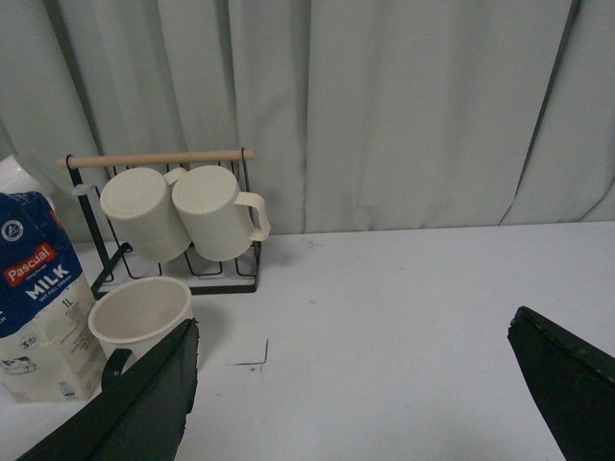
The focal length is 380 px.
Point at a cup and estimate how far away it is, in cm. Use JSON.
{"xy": [209, 202], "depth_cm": 41.7}
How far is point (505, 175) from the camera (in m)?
0.574
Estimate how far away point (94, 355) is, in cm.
39.1
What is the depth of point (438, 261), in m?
0.566
